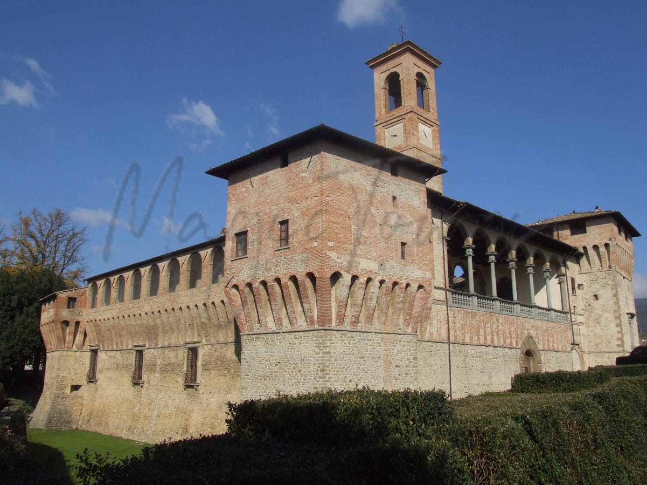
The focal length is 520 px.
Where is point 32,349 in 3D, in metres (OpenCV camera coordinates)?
(-17.72, 6.54, 31.93)

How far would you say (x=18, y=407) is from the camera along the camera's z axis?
2981cm

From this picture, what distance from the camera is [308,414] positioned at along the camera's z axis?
10.3m

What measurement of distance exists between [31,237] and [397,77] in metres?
26.1

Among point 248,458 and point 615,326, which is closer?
point 248,458

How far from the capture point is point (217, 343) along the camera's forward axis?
21086 mm

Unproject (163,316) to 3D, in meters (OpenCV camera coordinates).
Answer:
(-7.40, 3.43, 24.18)

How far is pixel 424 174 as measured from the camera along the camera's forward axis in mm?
18408

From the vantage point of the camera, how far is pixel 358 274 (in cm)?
1504

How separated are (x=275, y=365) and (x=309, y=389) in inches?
59.8

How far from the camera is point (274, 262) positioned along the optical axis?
615 inches

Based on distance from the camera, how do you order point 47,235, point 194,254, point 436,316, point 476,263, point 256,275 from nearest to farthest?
point 256,275, point 436,316, point 194,254, point 476,263, point 47,235

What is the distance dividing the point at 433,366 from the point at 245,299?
286 inches

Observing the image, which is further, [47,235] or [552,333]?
[47,235]

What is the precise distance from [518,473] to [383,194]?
9081 mm

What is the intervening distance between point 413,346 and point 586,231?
19493mm

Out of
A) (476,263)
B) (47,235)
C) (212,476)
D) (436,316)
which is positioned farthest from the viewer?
(47,235)

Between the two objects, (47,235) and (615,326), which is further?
(47,235)

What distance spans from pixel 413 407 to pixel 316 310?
484 centimetres

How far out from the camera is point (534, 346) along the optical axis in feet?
80.3

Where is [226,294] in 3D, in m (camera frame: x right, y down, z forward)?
(-3.15, 1.69, 16.95)

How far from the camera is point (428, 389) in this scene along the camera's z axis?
18394mm

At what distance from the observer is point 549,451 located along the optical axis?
1096cm
